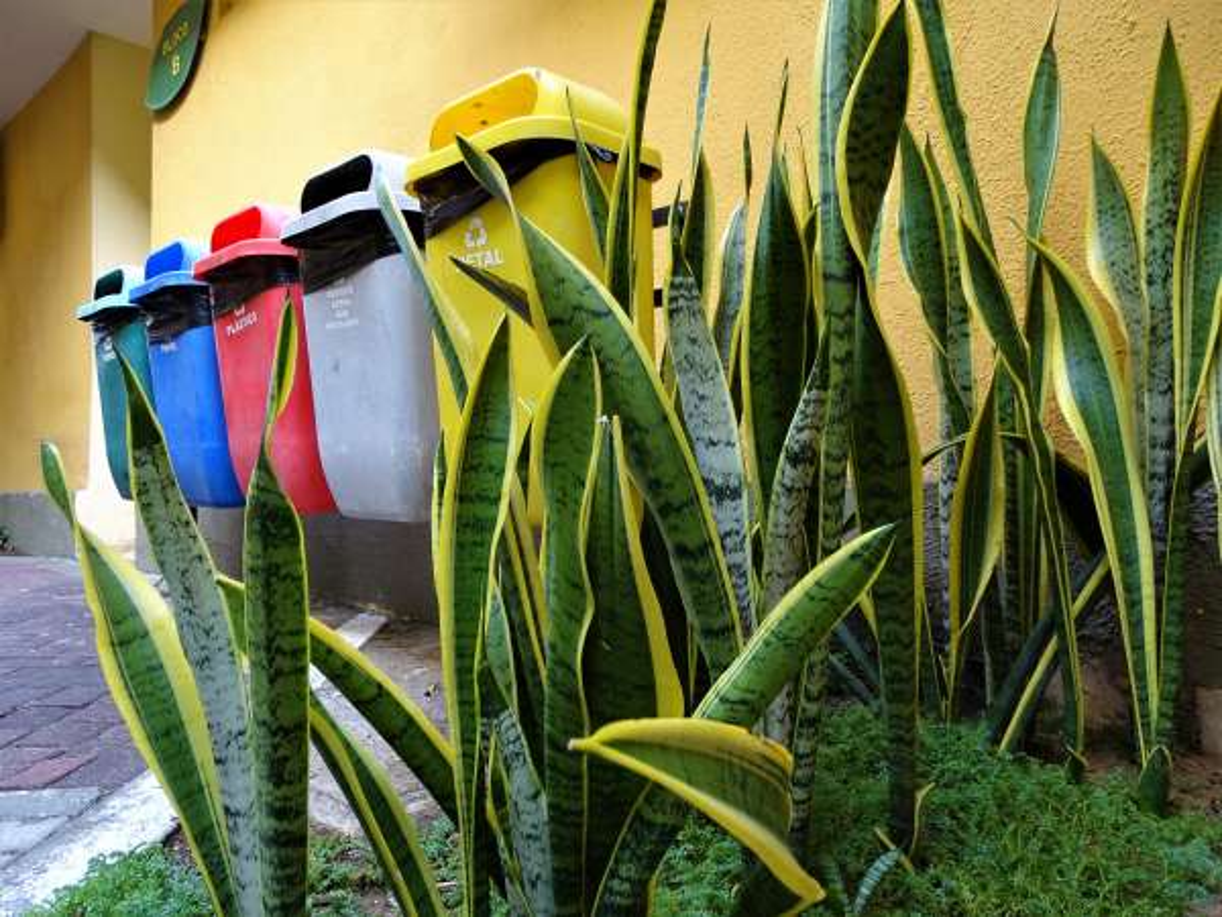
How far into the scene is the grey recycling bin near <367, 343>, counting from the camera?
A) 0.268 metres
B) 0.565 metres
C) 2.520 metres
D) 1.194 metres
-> C) 2.520 metres
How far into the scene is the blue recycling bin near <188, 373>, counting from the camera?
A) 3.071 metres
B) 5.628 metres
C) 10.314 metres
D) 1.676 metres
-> A) 3.071 metres
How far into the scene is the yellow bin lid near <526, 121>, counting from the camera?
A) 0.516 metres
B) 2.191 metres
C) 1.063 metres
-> B) 2.191 metres
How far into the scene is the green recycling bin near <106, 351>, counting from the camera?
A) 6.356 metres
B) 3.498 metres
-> B) 3.498 metres
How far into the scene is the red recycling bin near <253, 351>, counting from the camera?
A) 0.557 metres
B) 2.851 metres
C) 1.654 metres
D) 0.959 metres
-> B) 2.851 metres
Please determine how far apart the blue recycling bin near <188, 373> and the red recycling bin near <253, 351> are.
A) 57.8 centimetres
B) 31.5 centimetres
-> B) 31.5 centimetres
